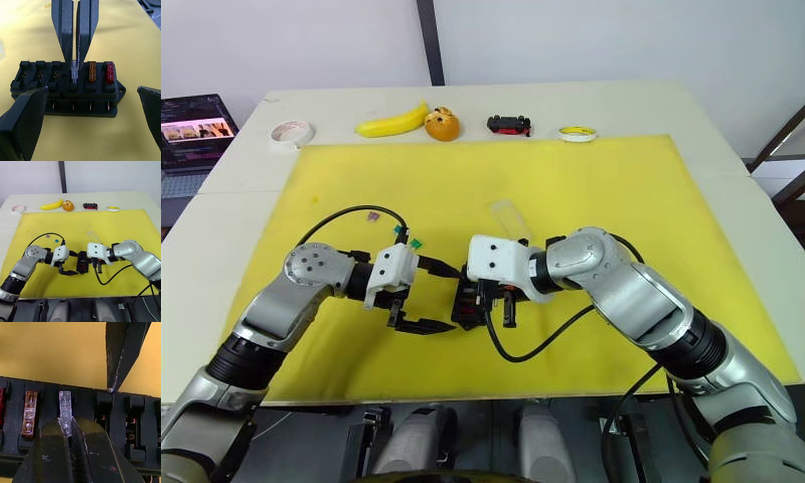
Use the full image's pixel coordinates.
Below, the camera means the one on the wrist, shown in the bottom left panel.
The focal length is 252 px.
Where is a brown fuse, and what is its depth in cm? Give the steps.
Position in the image: (30, 412)
Opposite edges: (26, 437), (32, 391)
Apparent size = √((32 - 26)² + (437 - 391)²) = 46 px
Actual size ≈ 2.2 cm
Depth = focal length × actual size / apparent size = 252 × 2.2 / 46 = 12.1 cm
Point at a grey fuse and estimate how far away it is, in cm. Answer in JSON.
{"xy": [64, 401], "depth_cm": 11.1}
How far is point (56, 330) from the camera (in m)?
0.16
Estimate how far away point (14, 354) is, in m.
0.15
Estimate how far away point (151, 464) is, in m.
0.12
